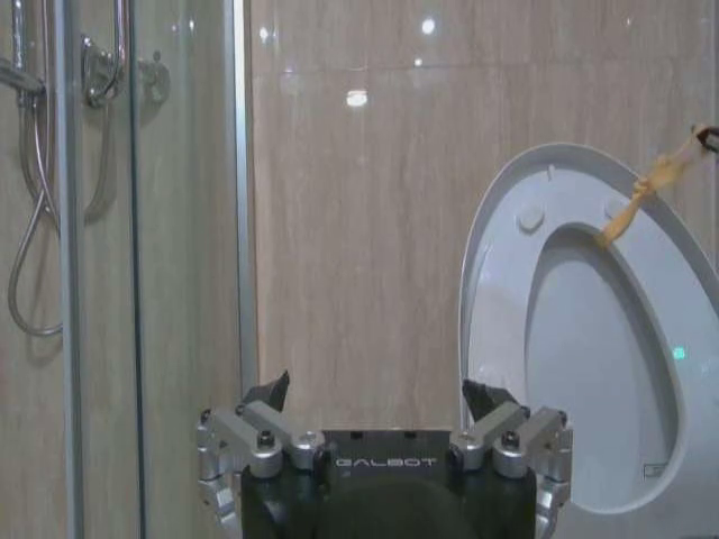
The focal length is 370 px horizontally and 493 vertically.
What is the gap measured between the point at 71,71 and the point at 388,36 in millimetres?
636

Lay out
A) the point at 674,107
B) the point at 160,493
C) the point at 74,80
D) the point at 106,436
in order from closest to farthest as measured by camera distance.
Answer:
the point at 74,80
the point at 106,436
the point at 160,493
the point at 674,107

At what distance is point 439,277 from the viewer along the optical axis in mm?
849

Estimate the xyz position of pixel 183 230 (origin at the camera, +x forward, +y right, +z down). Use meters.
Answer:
(0.630, -0.303, -0.058)

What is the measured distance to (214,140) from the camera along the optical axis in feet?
2.48

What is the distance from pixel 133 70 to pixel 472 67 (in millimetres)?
678

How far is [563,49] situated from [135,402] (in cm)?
98.7

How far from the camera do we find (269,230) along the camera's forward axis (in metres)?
0.87

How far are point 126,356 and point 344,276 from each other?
1.531 feet

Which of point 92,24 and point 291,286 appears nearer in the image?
point 92,24

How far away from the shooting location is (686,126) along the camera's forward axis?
81.5cm

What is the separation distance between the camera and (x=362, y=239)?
85.6 centimetres

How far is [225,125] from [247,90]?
91 millimetres

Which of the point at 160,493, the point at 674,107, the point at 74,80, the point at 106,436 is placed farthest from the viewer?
the point at 674,107

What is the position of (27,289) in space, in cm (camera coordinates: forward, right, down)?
(86.8, -78.4, 2.3)

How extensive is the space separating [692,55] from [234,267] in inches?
43.24

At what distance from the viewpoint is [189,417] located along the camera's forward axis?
638 millimetres

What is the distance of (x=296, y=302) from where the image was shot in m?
0.87

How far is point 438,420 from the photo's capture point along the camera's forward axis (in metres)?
0.85

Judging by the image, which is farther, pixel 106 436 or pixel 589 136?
pixel 589 136

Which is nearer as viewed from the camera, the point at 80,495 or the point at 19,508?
the point at 80,495

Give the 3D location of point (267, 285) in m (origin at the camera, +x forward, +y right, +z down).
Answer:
(0.870, -0.218, 0.018)

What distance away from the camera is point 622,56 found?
822 mm
